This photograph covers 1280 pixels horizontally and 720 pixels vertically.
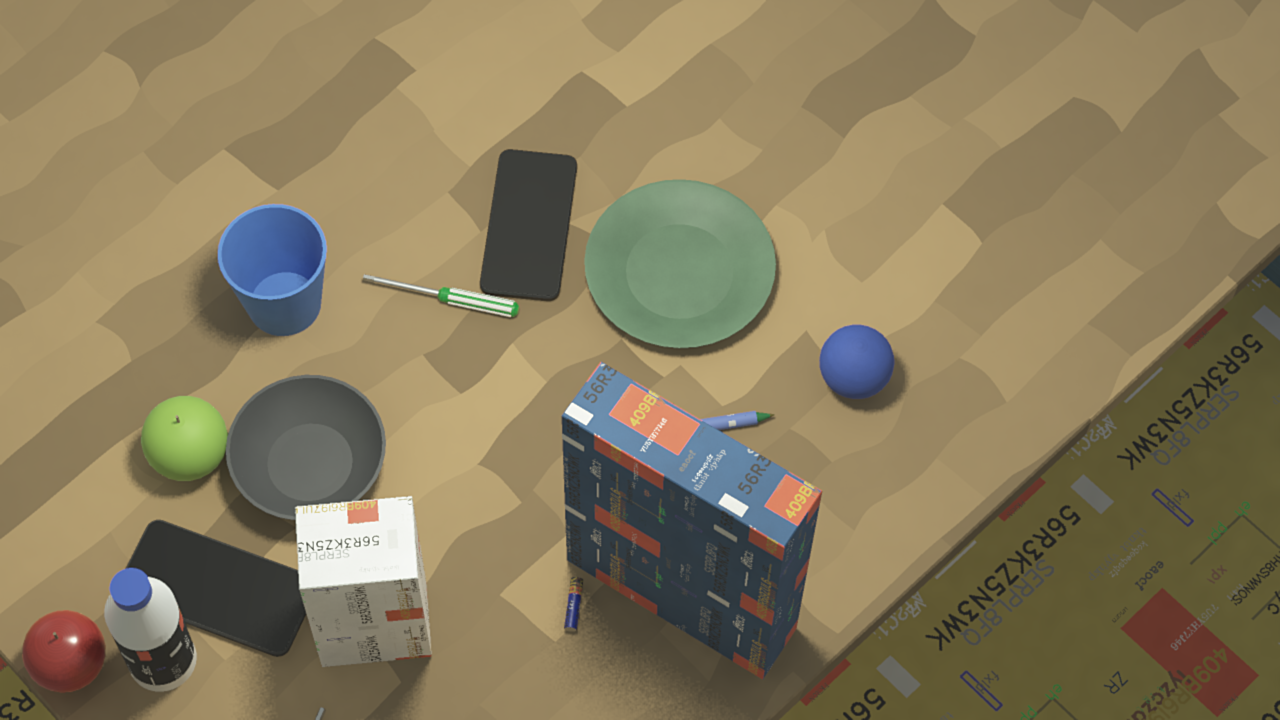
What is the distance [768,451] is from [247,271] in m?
0.469

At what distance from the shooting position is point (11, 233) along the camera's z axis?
7.436ft

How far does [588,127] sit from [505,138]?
0.075 m

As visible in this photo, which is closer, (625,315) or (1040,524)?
(625,315)

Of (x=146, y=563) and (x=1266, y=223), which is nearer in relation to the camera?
(x=146, y=563)

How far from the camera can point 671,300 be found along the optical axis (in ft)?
7.350

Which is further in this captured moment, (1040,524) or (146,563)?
(1040,524)

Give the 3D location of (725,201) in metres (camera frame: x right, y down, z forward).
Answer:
(0.075, -0.138, 2.269)

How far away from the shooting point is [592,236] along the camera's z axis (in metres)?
2.249

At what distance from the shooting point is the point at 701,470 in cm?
186.6

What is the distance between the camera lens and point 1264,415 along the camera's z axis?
306.3 cm

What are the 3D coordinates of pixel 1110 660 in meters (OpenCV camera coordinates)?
(0.529, 0.338, 2.926)

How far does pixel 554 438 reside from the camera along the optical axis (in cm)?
218.6

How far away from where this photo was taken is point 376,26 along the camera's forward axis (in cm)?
236.6

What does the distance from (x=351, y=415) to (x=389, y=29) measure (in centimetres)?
39.6

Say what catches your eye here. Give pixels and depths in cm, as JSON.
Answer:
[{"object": "bottle", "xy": [149, 631], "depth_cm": 197.8}, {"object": "plate", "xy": [680, 263], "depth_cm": 225.7}]

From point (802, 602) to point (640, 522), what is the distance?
0.717 feet

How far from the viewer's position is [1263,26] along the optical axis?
7.798ft
